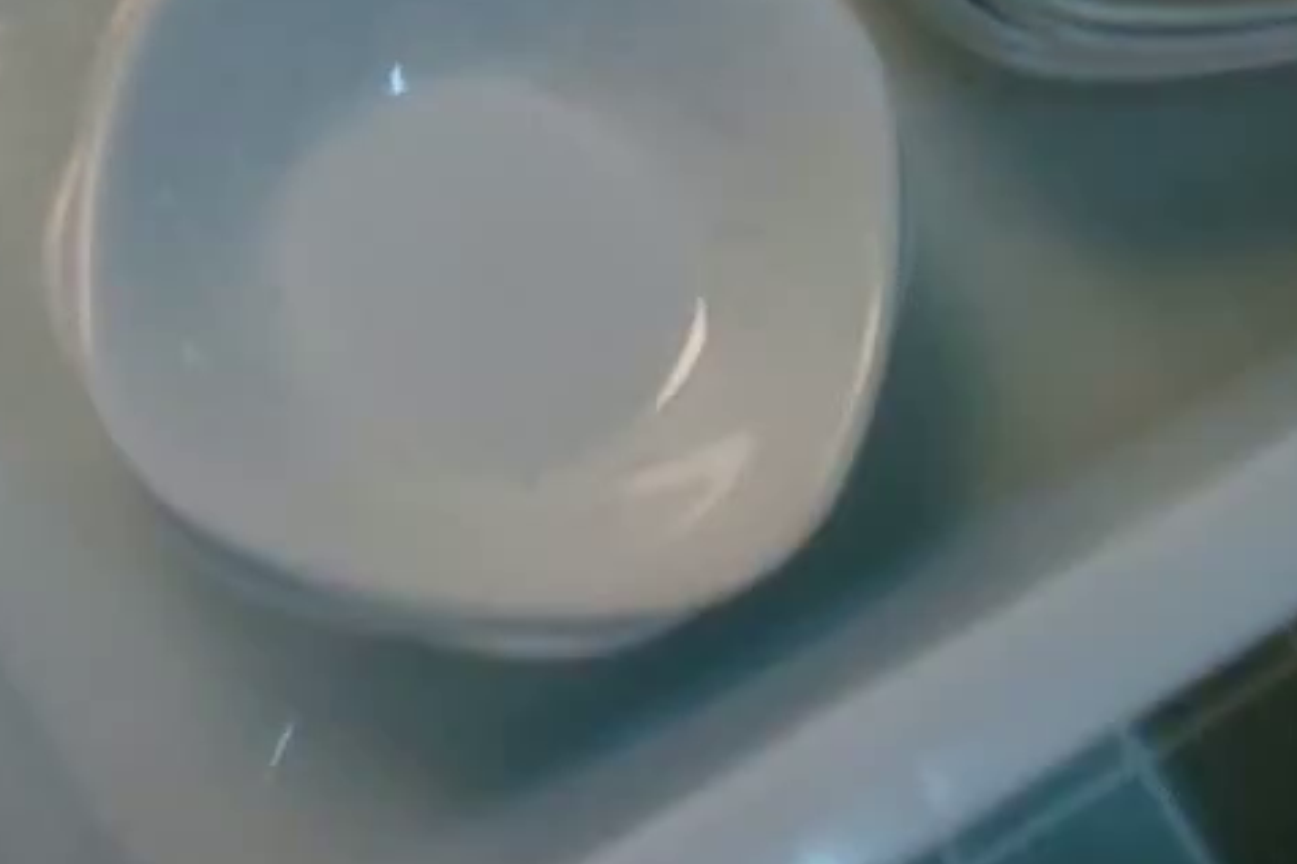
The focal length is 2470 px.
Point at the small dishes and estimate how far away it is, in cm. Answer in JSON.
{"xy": [483, 241], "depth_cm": 42.0}
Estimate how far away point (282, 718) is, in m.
0.407
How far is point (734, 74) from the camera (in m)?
0.413
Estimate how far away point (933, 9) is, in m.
0.435
